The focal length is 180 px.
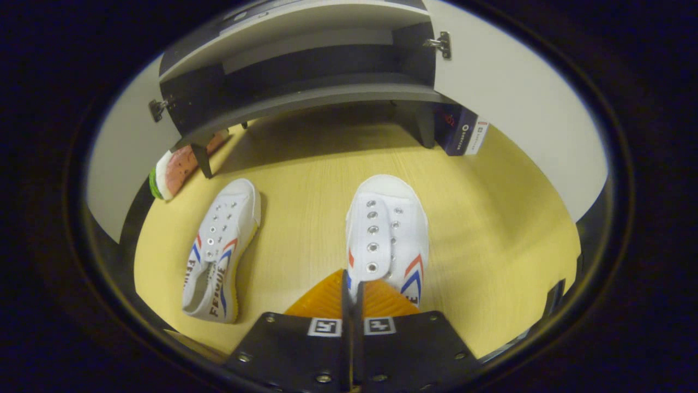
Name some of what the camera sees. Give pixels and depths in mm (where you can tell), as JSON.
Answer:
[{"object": "dark box", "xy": [462, 132], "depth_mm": 237}, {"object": "watermelon-slice cushion", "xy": [174, 172]}, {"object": "pale wooden floor", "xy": [491, 219], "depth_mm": 190}]

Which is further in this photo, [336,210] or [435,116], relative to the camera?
[435,116]

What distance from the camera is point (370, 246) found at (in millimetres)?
137

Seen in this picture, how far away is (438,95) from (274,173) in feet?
1.008

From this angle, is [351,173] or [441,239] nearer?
[441,239]

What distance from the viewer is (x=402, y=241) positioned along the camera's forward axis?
0.465 feet

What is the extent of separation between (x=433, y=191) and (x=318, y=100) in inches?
8.48

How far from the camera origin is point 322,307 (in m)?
0.087

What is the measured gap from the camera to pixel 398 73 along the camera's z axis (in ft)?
1.062

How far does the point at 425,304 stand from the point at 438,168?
0.232 meters

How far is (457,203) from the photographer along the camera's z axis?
8.42 inches

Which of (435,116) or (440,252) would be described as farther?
(435,116)

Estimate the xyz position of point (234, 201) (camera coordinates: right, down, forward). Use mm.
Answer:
(-152, 1, 194)

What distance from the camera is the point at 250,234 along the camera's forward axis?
192 mm

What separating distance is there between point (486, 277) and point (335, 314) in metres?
0.186

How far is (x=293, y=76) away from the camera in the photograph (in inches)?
14.14

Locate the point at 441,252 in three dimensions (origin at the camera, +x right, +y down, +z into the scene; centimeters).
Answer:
(10.6, 6.9, 17.5)

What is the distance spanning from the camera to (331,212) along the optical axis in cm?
22.4
